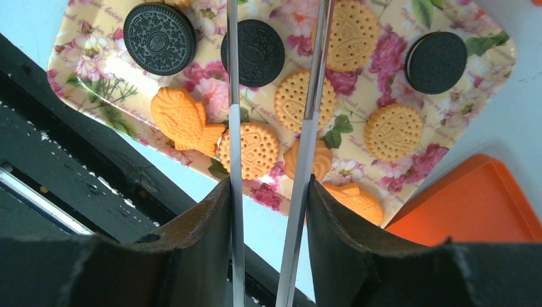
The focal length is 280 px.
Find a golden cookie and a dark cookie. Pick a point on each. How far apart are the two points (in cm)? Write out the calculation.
Golden cookie: at (394, 127), depth ~ 22.2 cm
Dark cookie: at (260, 41), depth ~ 19.2 cm
Difference in the image plane ~ 12.1 cm
Depth difference = 22.2 - 19.2 = 3.0 cm
Straight-line distance = sqrt(difference in the image plane**2 + depth difference**2) = sqrt(12.1**2 + 3.0**2) = 12.5 cm
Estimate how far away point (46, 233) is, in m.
0.240
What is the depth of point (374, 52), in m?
0.212
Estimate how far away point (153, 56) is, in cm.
18.7
